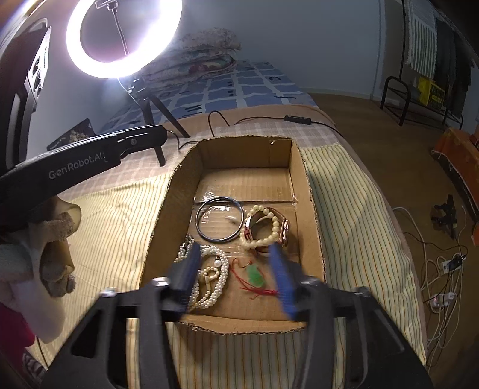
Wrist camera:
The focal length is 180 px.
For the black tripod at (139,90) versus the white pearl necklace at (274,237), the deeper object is the black tripod.
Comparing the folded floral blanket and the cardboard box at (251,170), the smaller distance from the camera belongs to the cardboard box.
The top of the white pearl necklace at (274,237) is 33mm above the bed.
